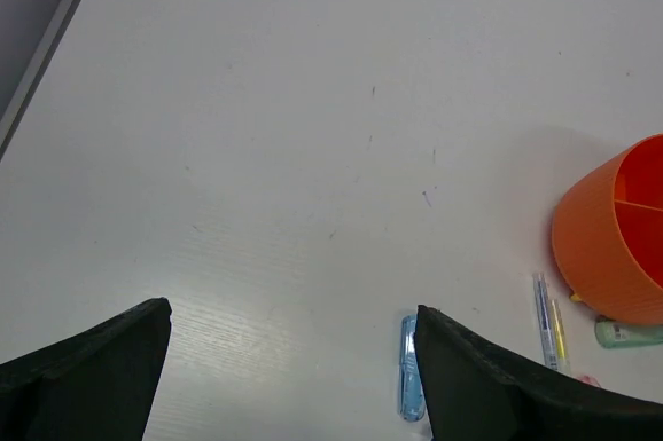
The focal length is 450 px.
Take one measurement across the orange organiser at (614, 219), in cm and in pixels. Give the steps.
Physical span ≈ 13.3 cm
Opposite edges: (613, 158), (613, 319)
Apparent span = 319 - 158 = 161 px
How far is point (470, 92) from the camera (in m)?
0.459
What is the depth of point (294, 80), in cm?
43.5
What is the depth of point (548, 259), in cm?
41.7
